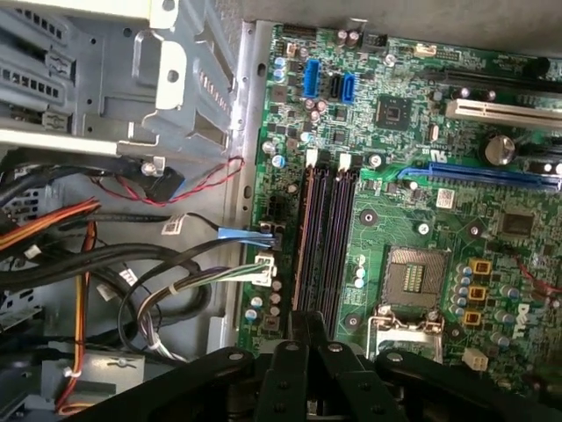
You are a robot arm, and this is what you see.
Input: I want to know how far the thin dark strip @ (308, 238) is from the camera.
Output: 9.2 in.
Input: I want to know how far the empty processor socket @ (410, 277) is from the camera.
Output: 9.6 in.
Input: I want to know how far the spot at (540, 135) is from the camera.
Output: 9.1 in.
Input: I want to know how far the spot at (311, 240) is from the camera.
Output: 9.2 in.
